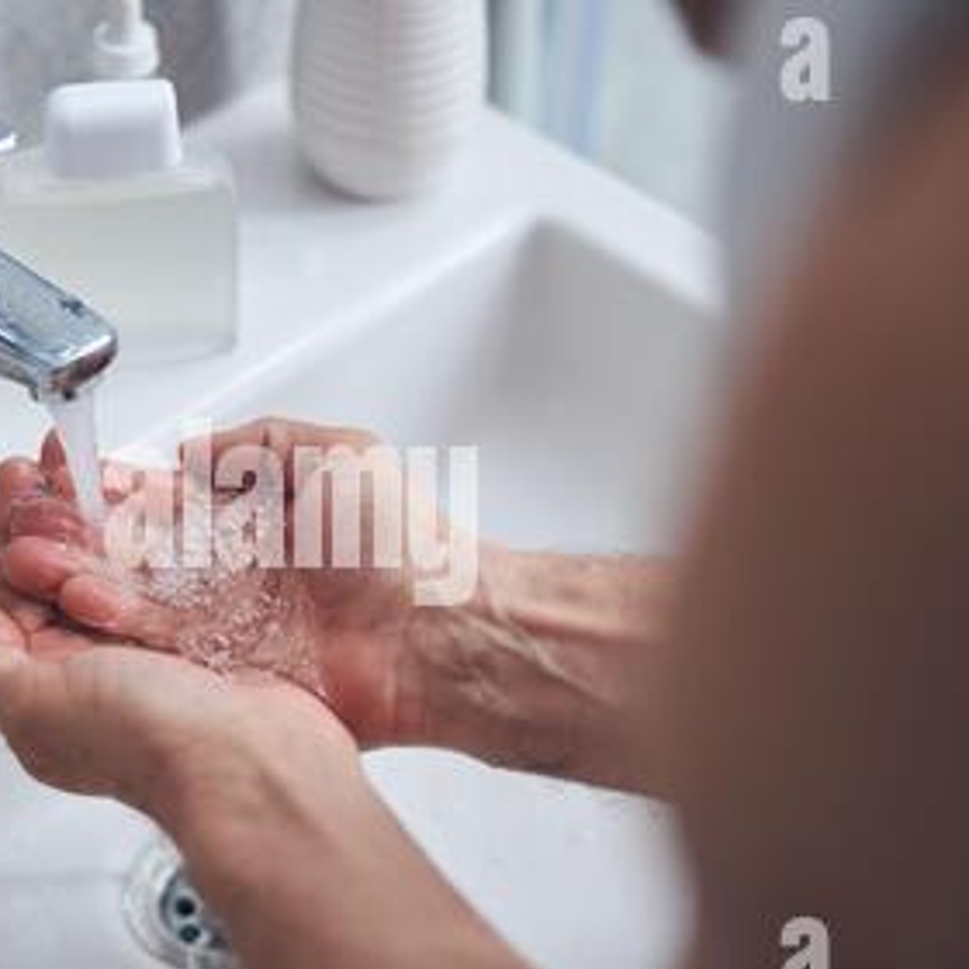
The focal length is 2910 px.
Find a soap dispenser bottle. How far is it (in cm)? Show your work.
Position in the image: (129, 219)
Endpoints: (53, 91), (209, 354)
Span in pixels = √((209 − 53)² + (354 − 91)²) = 306 px
Actual span ≈ 11.6 cm
Distance from the camera = focal length × actual span ÷ span in pixels = 2910 × 11.6 ÷ 306 = 110.3 cm
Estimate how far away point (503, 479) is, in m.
1.245
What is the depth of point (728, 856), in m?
0.809
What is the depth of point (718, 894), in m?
0.819
